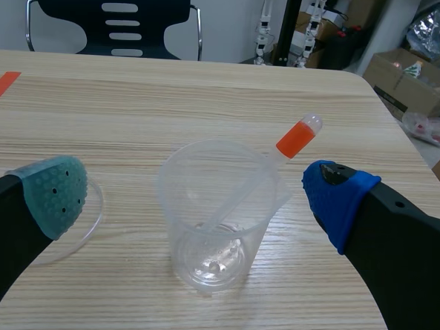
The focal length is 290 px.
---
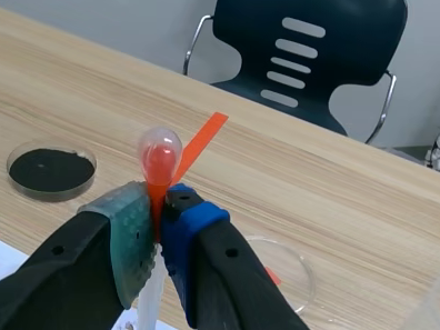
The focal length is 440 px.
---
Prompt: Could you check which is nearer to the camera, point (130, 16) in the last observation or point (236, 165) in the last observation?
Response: Looks like point (236, 165) in the last observation.

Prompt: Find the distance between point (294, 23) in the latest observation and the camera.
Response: The depth is 1.142 metres.

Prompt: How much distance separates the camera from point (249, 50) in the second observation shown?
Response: The camera is 1.202 metres from point (249, 50) in the second observation shown.

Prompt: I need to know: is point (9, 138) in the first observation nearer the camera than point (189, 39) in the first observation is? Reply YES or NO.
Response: YES.

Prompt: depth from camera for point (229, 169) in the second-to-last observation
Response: The camera is 0.204 metres from point (229, 169) in the second-to-last observation.

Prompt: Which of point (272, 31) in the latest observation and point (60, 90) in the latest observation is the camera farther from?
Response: Point (272, 31) in the latest observation is deeper.

